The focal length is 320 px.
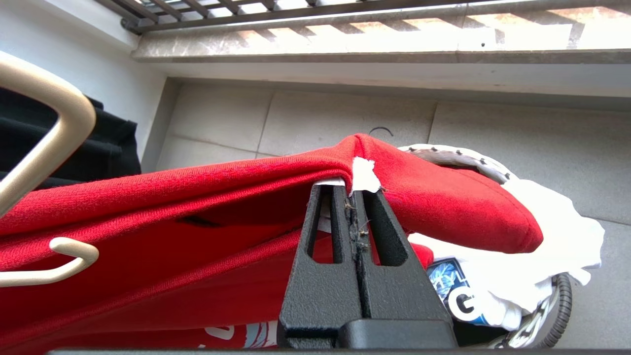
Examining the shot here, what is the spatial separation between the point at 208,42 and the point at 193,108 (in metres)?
0.50

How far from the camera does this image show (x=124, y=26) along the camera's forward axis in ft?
3.93

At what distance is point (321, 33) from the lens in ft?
2.57

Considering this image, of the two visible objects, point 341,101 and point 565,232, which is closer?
point 565,232

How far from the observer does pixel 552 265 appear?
371mm

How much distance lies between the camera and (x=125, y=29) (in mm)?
1213

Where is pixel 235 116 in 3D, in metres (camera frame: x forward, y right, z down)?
(1.292, -0.329, -0.253)

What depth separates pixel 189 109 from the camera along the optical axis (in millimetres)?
1473

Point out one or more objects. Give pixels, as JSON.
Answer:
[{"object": "white label", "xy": [364, 175]}]

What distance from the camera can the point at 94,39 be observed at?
120.2 cm

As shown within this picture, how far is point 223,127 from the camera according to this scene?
1327mm

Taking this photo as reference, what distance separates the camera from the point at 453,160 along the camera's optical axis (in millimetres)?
523

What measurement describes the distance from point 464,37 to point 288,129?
0.65m

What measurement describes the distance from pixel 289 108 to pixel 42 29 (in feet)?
2.88

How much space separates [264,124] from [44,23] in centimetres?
81.2

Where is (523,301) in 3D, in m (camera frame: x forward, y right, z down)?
(0.387, 0.253, 0.151)

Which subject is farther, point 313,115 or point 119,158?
point 313,115

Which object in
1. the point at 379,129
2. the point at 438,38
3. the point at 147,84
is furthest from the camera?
the point at 147,84
